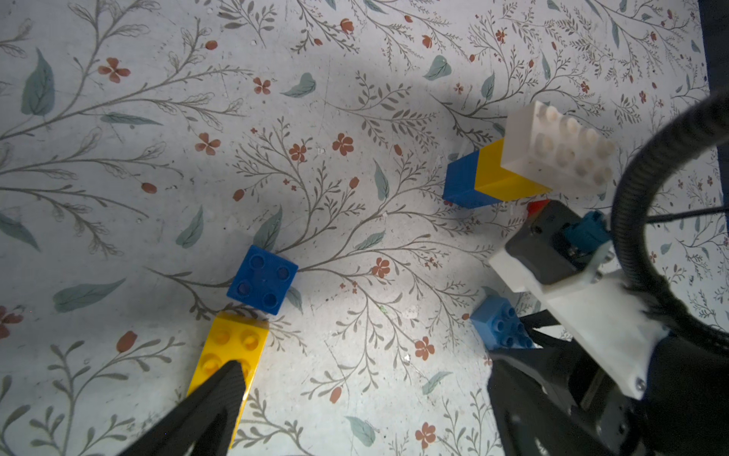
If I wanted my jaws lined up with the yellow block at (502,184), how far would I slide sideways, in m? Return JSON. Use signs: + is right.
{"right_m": 0.098}
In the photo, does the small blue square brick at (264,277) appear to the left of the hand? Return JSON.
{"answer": true}
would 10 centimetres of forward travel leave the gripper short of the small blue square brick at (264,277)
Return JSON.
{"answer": false}
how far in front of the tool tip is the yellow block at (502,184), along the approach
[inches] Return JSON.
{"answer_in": 4.3}
